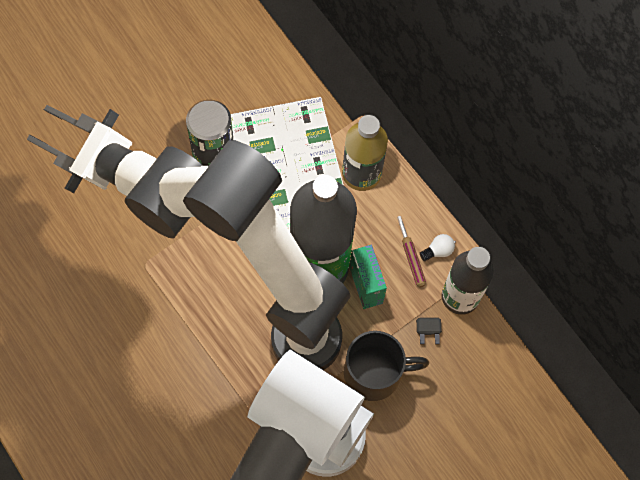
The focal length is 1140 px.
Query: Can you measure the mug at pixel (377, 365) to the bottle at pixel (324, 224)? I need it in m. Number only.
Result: 0.29
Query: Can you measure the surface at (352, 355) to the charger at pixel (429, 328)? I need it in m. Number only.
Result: 0.12
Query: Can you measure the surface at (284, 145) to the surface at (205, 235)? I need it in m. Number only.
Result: 0.19
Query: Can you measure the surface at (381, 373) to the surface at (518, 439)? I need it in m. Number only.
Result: 0.22
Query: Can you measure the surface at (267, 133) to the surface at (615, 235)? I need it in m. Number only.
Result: 0.68
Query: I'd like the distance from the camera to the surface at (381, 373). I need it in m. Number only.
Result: 1.65
